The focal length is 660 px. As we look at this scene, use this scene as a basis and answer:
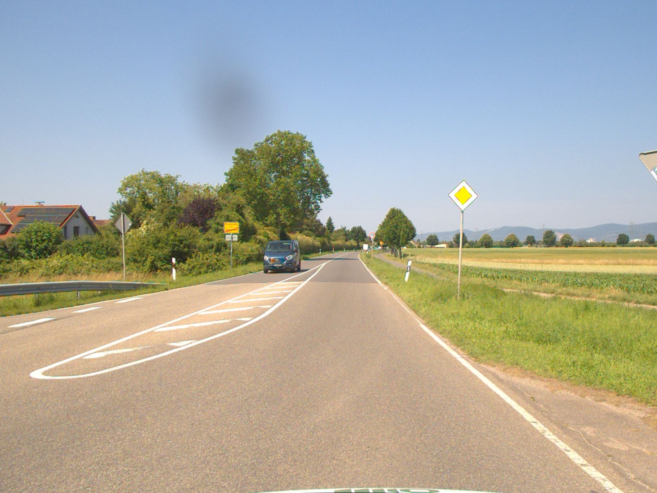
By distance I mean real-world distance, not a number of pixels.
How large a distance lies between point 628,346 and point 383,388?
5454 mm

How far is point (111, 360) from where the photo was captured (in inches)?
358

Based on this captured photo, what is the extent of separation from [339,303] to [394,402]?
38.6ft

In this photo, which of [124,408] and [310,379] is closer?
[124,408]

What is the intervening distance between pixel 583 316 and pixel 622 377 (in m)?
8.42

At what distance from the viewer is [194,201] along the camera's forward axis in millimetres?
55186

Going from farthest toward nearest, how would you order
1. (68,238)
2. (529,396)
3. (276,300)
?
(68,238) → (276,300) → (529,396)

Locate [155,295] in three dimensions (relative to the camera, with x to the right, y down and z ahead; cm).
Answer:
(-590, 159, 2287)

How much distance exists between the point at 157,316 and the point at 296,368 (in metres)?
7.88

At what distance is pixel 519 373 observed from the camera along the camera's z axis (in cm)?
808

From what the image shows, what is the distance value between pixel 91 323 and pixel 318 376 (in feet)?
26.6

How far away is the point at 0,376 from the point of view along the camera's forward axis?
27.5ft

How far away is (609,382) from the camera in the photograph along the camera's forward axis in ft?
23.9

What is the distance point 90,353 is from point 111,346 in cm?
78

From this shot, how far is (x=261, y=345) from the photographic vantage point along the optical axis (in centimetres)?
1022

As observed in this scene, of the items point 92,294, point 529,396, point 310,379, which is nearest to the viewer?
point 529,396

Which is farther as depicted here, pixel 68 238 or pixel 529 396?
pixel 68 238

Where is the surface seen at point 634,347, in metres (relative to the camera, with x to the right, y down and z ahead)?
(4.90, 1.54, 10.47)

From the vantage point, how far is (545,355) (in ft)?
28.9

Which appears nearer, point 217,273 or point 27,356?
point 27,356

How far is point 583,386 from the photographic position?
23.8ft

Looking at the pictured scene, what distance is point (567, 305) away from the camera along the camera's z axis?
18.3 m

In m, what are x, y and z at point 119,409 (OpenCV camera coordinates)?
(-1.98, 1.47, 6.37)
